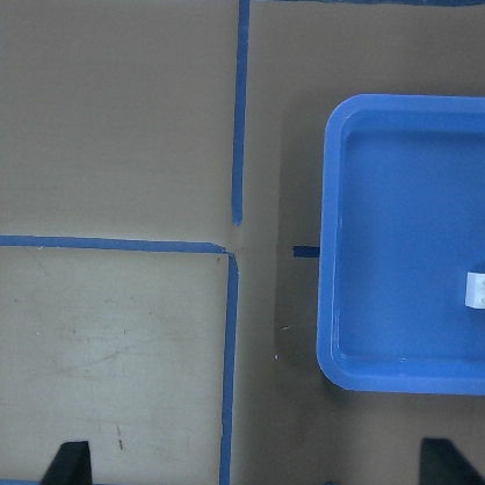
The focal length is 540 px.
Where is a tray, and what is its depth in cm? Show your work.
Location: (399, 204)
Opposite edges: (449, 393), (459, 97)
Span in pixels = sqrt((459 - 449)**2 + (393 - 97)**2) = 296 px
Real span ~ 25.4 cm
Distance from the camera = focal length * real span / span in pixels = 540 * 25.4 / 296 = 46.3 cm
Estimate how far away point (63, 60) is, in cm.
49.3
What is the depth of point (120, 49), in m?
0.491
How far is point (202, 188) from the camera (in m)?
0.505
